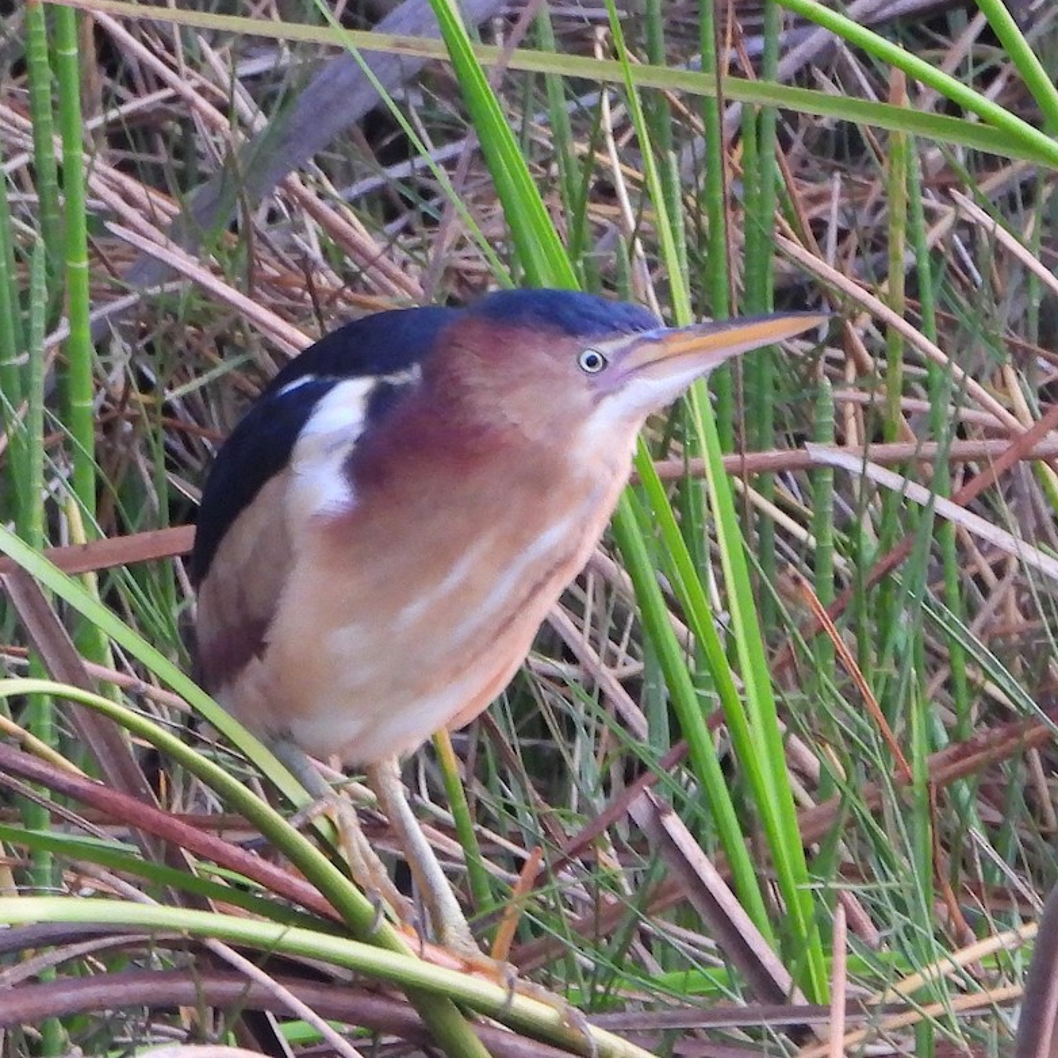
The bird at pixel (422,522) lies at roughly 80.9 centimetres from the camera.
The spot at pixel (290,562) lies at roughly 82.7 centimetres from the camera.
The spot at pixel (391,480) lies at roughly 81.4 centimetres from the camera.
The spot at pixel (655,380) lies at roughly 78.5 centimetres from the camera.
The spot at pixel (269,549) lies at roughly 83.7 centimetres from the camera.
